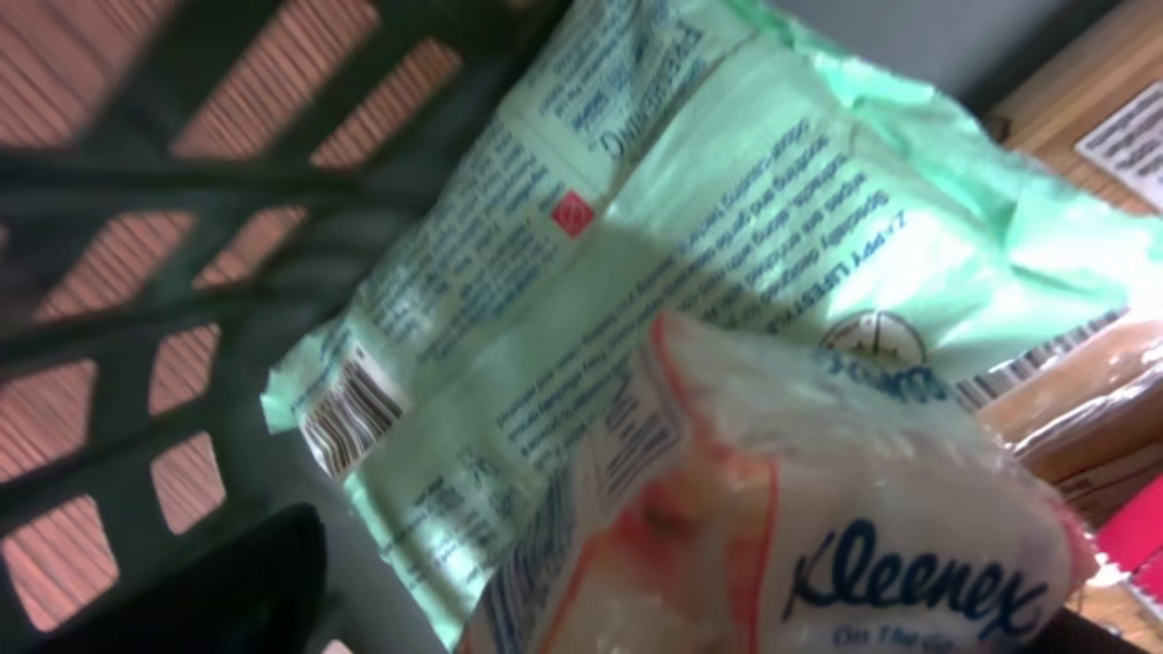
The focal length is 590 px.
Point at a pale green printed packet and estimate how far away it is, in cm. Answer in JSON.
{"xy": [713, 173], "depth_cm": 7.9}
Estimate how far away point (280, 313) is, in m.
0.117
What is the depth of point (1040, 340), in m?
0.074
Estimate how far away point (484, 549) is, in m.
0.100
